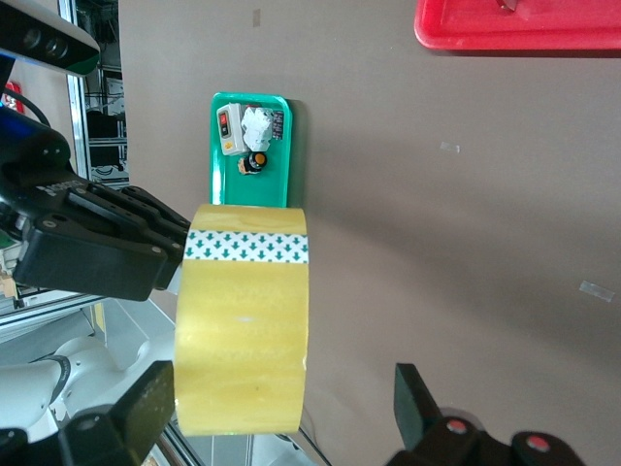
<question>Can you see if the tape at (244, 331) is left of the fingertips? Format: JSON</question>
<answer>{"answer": true}</answer>
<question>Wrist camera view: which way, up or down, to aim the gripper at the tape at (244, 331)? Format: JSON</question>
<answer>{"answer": "up"}</answer>
